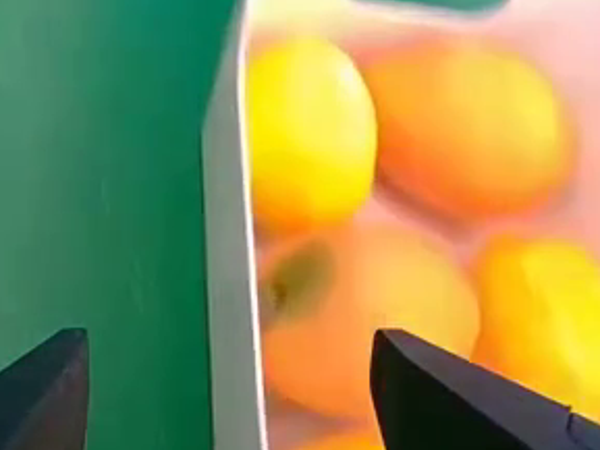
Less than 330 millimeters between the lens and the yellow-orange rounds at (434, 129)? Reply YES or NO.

YES

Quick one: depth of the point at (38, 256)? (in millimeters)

I'd say 207 millimeters.

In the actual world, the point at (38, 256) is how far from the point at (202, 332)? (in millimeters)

Close to 59 millimeters.

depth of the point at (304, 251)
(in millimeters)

Roughly 191 millimeters.

